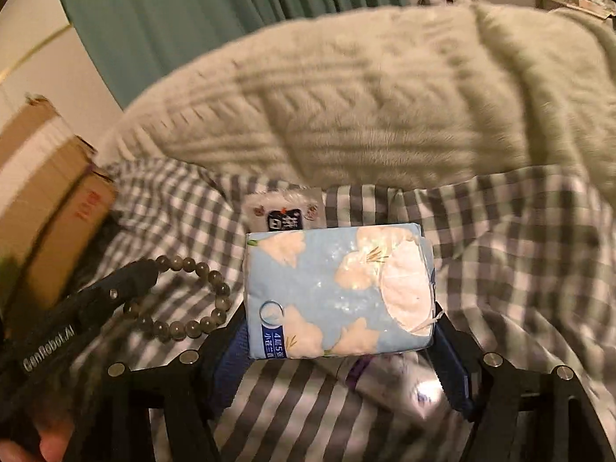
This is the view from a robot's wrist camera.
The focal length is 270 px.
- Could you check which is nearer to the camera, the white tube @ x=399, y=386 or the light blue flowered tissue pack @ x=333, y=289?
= light blue flowered tissue pack
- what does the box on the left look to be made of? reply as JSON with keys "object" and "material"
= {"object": "box", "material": "cardboard"}
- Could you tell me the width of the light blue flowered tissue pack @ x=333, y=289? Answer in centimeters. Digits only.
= 4.8
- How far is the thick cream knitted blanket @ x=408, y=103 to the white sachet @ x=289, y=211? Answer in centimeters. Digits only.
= 11.3
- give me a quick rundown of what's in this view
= A black gripper is holding a light blue, flower-patterned tissue pack over a checked cloth. A beaded bracelet, a small sachet and a pale tube lie on the cloth, with a cardboard box at the left. A cream knitted blanket and a green curtain are behind.
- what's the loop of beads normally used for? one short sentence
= It's normally worn around the wrist as jewellery.
